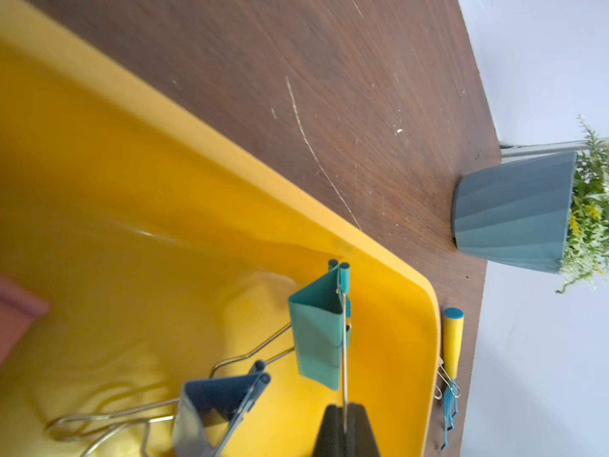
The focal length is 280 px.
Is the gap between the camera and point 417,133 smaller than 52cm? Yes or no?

yes

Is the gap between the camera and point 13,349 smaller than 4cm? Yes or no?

no

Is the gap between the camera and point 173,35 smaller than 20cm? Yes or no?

yes

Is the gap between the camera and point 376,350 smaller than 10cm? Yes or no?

no

